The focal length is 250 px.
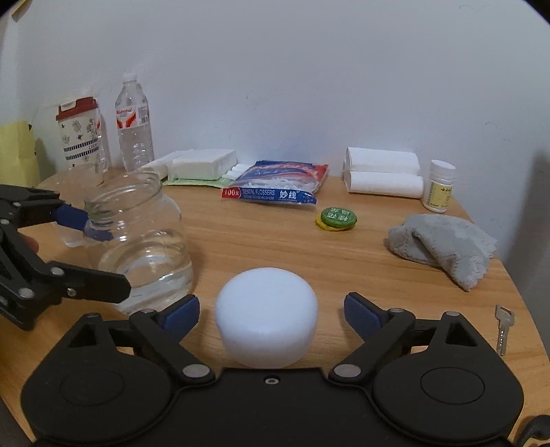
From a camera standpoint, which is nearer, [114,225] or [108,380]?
[108,380]

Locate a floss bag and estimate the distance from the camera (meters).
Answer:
(275, 184), 0.323 meters

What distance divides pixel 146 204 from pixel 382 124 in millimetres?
379

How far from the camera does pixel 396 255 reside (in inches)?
9.12

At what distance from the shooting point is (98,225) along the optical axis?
0.472 ft

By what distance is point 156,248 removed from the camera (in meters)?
0.161

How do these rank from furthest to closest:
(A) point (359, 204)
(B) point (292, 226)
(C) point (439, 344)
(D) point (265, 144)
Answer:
(D) point (265, 144)
(A) point (359, 204)
(B) point (292, 226)
(C) point (439, 344)

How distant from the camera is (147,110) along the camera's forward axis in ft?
1.481

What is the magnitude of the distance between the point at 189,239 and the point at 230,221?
0.055 metres

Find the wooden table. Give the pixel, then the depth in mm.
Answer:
(258,241), 259 mm

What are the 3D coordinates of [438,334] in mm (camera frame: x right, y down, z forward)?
(56, 31, 68)

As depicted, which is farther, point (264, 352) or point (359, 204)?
point (359, 204)

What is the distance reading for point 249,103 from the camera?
16.16 inches

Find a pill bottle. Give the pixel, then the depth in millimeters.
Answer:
(440, 191), 300 millimeters

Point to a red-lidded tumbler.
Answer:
[81, 134]

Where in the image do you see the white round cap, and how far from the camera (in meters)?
(266,315), 0.117 meters

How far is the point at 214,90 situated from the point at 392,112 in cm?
31.9

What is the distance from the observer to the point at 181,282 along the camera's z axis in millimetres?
182

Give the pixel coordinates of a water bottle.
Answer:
[134,138]

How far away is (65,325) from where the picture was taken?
154 mm

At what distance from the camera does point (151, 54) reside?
0.389 metres

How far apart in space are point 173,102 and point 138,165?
15.5cm

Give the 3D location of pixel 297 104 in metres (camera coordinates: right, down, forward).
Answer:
(0.043, -0.230, 0.390)
